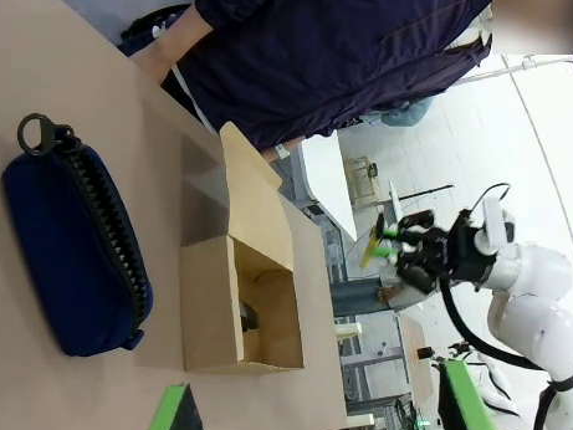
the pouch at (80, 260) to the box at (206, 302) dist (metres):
0.243
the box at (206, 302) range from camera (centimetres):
60.8
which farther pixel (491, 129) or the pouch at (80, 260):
pixel (491, 129)
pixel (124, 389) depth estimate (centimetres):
47.1
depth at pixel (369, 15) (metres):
0.706
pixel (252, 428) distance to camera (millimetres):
699
